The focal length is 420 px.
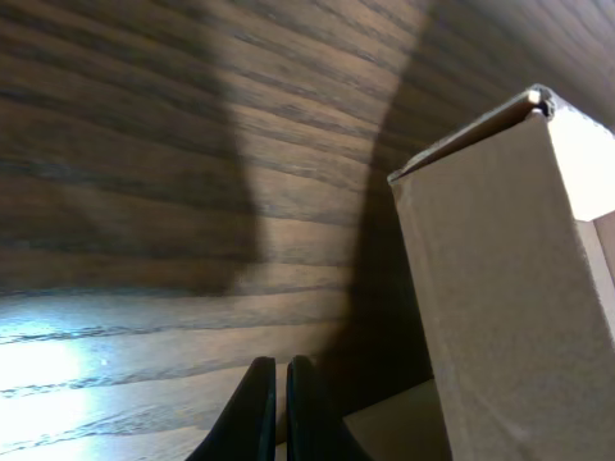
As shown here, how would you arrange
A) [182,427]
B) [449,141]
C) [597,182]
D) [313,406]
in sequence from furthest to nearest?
1. [597,182]
2. [182,427]
3. [449,141]
4. [313,406]

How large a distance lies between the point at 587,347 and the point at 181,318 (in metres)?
0.083

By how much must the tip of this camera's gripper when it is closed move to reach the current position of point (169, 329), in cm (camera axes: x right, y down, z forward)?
(-2.6, -1.0, 0.3)

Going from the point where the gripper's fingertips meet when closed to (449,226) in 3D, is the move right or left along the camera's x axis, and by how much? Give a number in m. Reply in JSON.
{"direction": "right", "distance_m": 0.039}

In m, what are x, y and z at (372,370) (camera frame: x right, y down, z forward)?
(0.027, 0.060, 0.180)

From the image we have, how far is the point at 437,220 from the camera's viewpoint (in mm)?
98

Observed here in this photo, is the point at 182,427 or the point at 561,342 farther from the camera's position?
the point at 182,427

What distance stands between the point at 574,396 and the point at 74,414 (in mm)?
102

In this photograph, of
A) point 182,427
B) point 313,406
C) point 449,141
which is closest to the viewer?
point 313,406

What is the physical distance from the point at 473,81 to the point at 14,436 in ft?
0.509

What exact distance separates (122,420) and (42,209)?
0.061 m

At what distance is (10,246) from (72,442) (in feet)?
0.178

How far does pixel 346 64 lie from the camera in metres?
0.098

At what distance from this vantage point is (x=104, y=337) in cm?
8.7

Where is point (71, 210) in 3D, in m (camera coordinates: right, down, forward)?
(-0.042, -0.004, 0.071)

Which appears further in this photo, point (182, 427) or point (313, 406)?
point (182, 427)

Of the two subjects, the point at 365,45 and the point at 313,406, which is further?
the point at 365,45

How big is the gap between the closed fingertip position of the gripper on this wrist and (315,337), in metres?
0.047

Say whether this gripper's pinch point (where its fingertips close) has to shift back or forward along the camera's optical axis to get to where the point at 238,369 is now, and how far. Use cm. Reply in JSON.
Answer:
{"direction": "forward", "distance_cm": 2.7}

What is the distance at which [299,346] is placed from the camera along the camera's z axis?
13.7 centimetres

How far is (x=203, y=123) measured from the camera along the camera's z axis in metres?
0.081

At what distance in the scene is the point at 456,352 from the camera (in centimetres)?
9.4

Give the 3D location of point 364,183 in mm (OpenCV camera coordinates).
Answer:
(16, -14, 122)

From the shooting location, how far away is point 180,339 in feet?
0.334

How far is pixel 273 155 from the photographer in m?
0.096

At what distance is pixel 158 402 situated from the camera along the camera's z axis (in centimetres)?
10.6

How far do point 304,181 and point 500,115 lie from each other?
46mm
